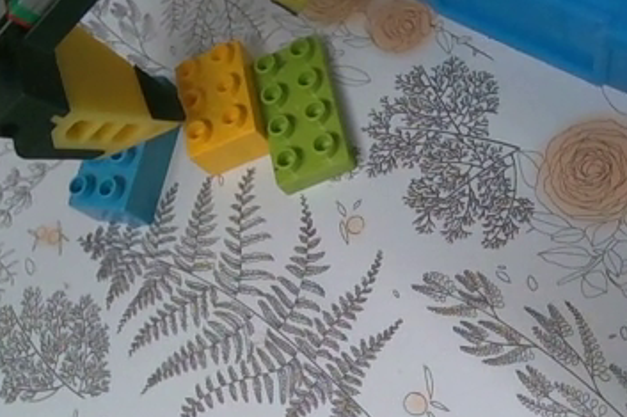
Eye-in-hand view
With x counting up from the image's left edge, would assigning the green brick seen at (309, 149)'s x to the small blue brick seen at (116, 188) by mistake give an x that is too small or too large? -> Too large.
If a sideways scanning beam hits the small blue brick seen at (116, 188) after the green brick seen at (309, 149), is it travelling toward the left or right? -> Left.
